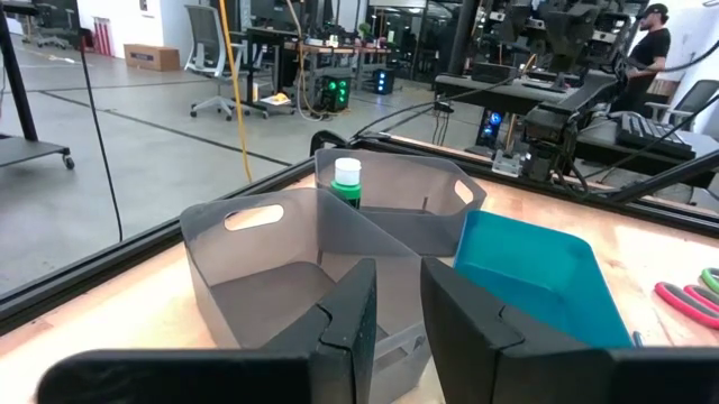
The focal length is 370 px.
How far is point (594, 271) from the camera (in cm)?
34.4
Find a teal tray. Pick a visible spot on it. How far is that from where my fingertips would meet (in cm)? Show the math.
Where the fingertips would meet: at (396, 269), depth ≈ 11.0 cm
Teal tray: at (530, 263), depth ≈ 40.5 cm
Ahead = object depth − fingertip depth = 40.5 − 11.0 = 29.5 cm
Right of the fingertips ≈ 17.8 cm
Down from the fingertips ≈ 4.5 cm
Distance = √(ahead² + right² + down²) = √(29.5² + 17.8² + 4.5²) = 34.7 cm
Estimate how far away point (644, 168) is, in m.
0.876
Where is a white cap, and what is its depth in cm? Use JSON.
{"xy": [348, 166], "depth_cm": 38.0}
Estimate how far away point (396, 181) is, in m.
0.520
